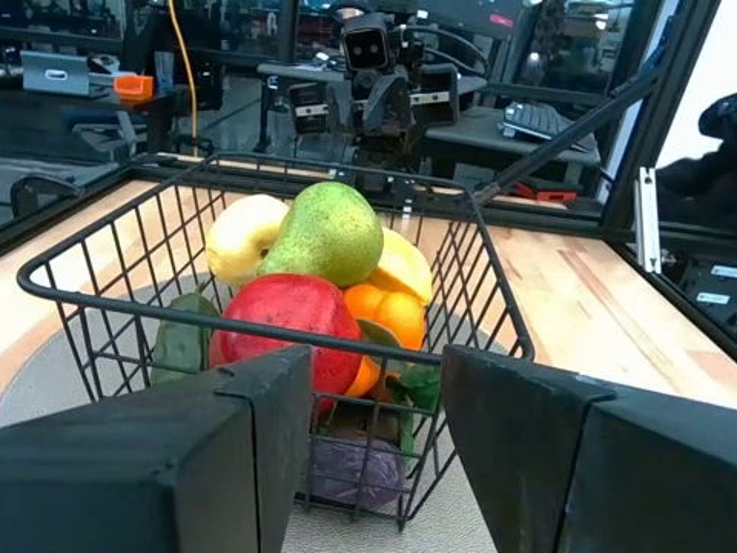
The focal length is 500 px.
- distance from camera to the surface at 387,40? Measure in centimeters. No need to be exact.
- about 53 cm
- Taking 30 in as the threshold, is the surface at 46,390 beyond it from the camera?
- no
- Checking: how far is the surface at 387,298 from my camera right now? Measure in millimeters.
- about 352 mm
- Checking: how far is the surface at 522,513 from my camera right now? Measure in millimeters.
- about 76 mm
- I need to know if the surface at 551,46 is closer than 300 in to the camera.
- yes
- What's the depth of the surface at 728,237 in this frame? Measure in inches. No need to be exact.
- about 32 in
